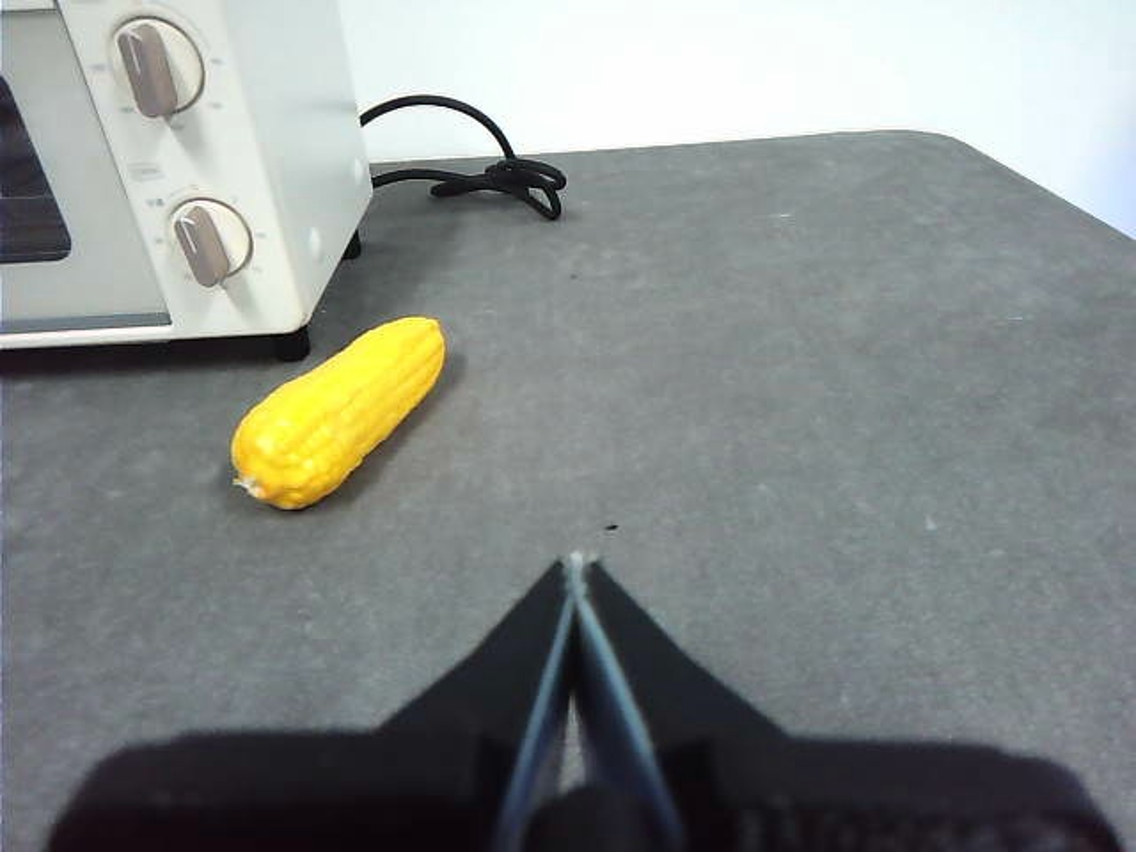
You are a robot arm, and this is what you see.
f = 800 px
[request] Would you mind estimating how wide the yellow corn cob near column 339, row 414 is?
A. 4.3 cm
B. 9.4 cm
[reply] A. 4.3 cm
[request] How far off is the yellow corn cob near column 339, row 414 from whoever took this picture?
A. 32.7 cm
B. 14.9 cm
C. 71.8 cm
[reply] A. 32.7 cm
